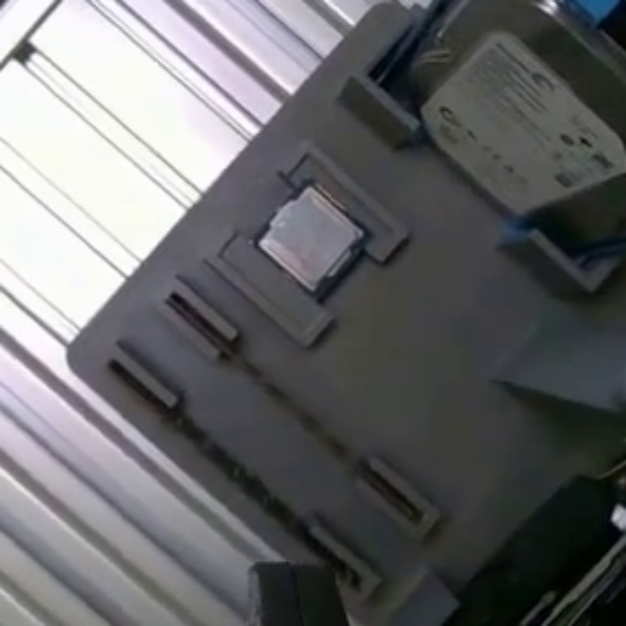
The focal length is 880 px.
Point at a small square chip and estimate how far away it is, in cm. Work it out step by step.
Pixel: (309, 238)
Edges: (280, 208), (341, 269)
Size in pixels = √((341 − 280)² + (269 − 208)²) = 86 px
Real size ≈ 3.5 cm
Depth = focal length × real size / size in pixels = 880 × 3.5 / 86 = 35.8 cm
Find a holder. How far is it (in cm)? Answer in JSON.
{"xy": [449, 422], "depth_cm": 36.9}
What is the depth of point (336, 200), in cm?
35.8
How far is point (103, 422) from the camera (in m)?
0.376
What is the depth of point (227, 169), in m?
0.368
